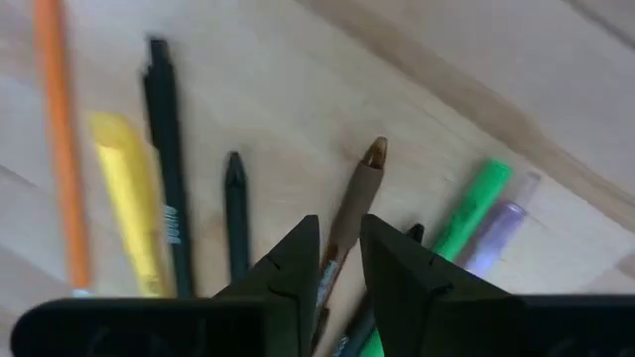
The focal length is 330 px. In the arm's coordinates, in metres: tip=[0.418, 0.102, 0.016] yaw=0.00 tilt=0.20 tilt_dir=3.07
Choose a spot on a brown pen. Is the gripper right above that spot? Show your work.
Brown pen: pixel (353, 206)
Going straight down, the gripper lands at: (351, 206)
Offset right in the picture ≈ 0.001 m
Offset up in the picture ≈ 0.000 m
Picture right, in the arm's axes = (cos(yaw), sin(yaw)) = (cos(0.00), sin(0.00)) = (1.000, 0.000)
Picture up, in the arm's axes = (-sin(yaw), cos(yaw)) = (0.000, 1.000)
Move = offset right × picture right + offset up × picture up = 0.001 × (1.000, 0.000) + 0.000 × (0.000, 1.000) = (0.001, 0.000) m
Goal = tip + move = (0.418, 0.102) + (0.001, 0.000) = (0.419, 0.102) m
Distance to move = √(0.001² + 0.000²) = 0.001 m
Lined up (within 0.02 m)? 0.001 < 0.02, so yes
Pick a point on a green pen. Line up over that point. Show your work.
Green pen: pixel (471, 215)
Going straight down, the gripper lands at: (351, 206)
Offset right in the picture ≈ 0.045 m
Offset up in the picture ≈ 0.001 m
Picture right, in the arm's axes = (cos(yaw), sin(yaw)) = (cos(0.00), sin(0.00)) = (1.000, 0.000)
Picture up, in the arm's axes = (-sin(yaw), cos(yaw)) = (0.000, 1.000)
Move = offset right × picture right + offset up × picture up = 0.045 × (1.000, 0.000) + 0.001 × (0.000, 1.000) = (0.045, 0.001) m
Goal = tip + move = (0.418, 0.102) + (0.045, 0.001) = (0.463, 0.103) m
Distance to move = √(0.045² + 0.001²) = 0.045 m
Lined up to begin with (within 0.02 m)? 0.045 ≥ 0.02, so no
